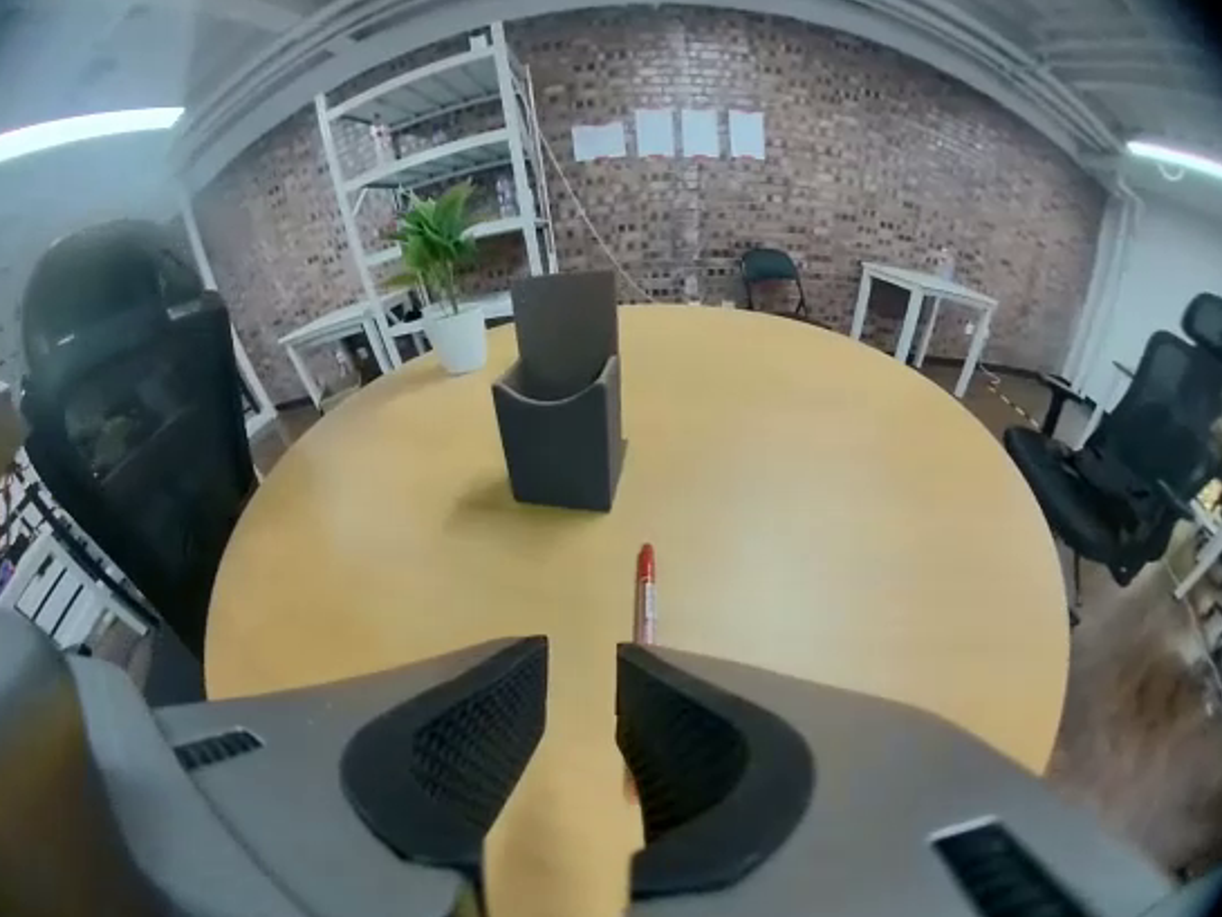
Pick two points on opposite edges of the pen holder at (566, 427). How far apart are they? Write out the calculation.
Physical size ≈ 17.5 cm
Edges: (550, 275), (563, 507)
Size in pixels = √((563 − 550)² + (507 − 275)²) = 232 px
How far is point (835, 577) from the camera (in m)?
0.182
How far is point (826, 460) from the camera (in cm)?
26.6
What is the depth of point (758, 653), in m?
0.158
